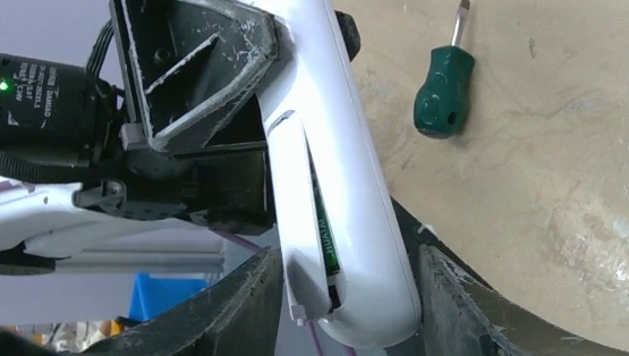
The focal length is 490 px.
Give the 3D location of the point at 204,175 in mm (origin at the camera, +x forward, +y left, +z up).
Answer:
(394, 85, 2)

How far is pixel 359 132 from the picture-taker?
14.7cm

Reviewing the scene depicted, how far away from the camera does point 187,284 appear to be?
2.627 feet

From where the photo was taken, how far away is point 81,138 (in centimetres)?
27.2

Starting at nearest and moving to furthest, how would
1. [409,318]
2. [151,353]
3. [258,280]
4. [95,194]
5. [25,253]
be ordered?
[151,353] → [258,280] → [409,318] → [95,194] → [25,253]

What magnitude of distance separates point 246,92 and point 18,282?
2.482 ft

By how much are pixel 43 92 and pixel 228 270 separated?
0.538 meters

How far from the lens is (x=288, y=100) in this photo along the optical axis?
0.507 feet

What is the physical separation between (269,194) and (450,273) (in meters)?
0.318

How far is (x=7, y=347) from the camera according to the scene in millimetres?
38

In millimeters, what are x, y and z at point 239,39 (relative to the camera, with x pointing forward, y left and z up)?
(158, 23, 44)

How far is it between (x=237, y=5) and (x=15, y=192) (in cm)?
32.8

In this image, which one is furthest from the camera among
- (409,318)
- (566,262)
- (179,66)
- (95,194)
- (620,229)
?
(95,194)

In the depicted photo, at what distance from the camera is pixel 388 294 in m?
0.138

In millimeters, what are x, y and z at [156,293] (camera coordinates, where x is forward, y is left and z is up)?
(761, 235, -173)

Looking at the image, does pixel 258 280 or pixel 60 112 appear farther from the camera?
pixel 60 112

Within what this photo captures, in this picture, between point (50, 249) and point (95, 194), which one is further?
point (50, 249)

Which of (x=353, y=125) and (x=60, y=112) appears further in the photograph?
(x=60, y=112)

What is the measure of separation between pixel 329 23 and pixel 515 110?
180mm

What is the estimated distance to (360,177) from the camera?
144 millimetres

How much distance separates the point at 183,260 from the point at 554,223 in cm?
61.8

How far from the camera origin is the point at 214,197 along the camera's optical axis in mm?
392

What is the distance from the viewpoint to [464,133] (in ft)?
1.075
